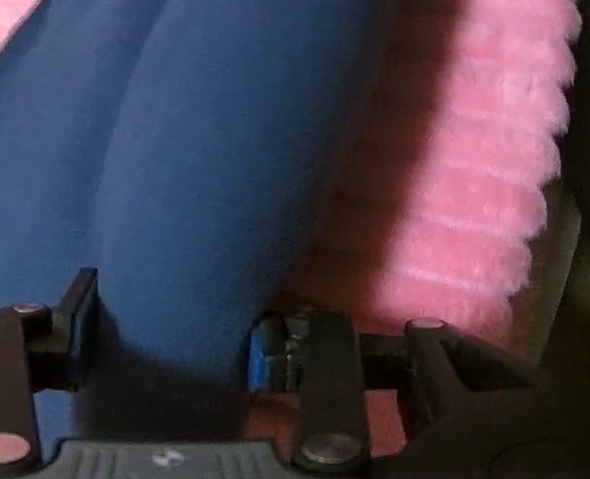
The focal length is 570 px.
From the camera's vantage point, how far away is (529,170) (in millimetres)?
169

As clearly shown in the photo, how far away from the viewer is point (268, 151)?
0.120 metres

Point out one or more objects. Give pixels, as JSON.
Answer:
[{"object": "navy blue garment", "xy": [177, 31]}]

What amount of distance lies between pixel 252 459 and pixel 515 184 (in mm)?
135

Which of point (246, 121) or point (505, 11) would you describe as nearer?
point (246, 121)

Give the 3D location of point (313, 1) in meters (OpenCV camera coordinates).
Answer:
(0.006, -0.053, 0.119)

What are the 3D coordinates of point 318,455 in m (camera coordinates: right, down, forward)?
(0.004, 0.027, 0.067)

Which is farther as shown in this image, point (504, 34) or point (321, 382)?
point (504, 34)

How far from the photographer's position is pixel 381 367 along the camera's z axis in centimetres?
10.2

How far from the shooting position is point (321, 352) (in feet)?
0.311

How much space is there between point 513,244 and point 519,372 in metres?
0.088

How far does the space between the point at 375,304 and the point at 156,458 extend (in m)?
0.122

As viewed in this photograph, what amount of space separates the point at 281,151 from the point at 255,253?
0.074 ft

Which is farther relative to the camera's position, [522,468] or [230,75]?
[230,75]

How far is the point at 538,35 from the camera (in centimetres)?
17.2

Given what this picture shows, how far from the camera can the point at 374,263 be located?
0.181 m

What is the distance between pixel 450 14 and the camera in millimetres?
181

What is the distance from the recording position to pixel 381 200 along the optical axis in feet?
0.603
